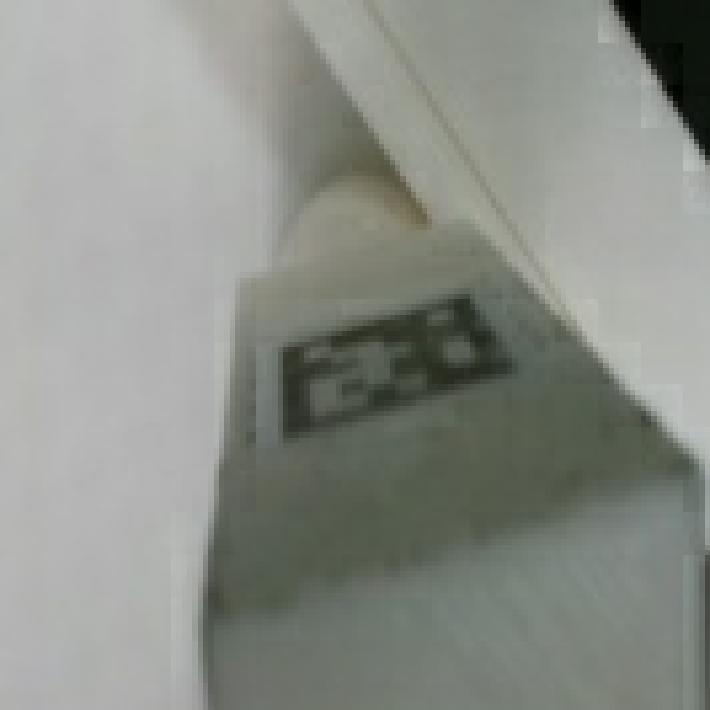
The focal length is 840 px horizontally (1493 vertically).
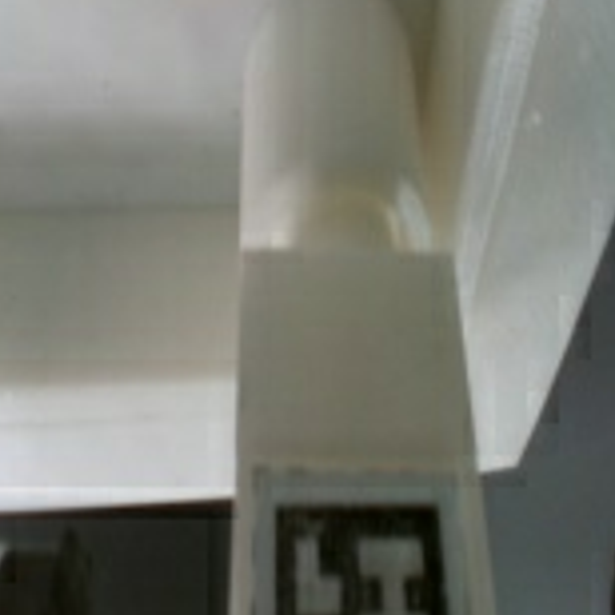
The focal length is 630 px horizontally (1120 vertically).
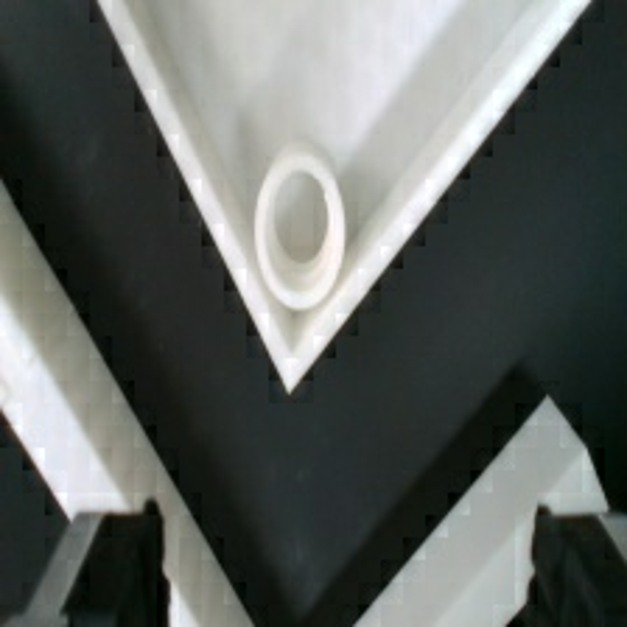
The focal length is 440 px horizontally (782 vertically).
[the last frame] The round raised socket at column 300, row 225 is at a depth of 17.7 cm.
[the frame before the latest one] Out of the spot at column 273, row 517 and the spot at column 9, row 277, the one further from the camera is the spot at column 9, row 277.
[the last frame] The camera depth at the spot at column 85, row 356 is 17.7 cm.
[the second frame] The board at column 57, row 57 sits 11.5 cm from the camera.
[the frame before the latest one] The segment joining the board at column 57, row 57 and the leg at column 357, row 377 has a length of 6.9 cm.
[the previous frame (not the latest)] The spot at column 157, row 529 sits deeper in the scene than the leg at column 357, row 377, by 12.9 cm.
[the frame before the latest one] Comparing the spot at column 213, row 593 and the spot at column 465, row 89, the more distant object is the spot at column 213, row 593.
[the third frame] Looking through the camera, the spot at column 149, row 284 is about 18.3 cm away.
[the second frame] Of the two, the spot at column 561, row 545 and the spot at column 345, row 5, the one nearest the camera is the spot at column 345, row 5.
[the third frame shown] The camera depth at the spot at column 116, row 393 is 18.6 cm.
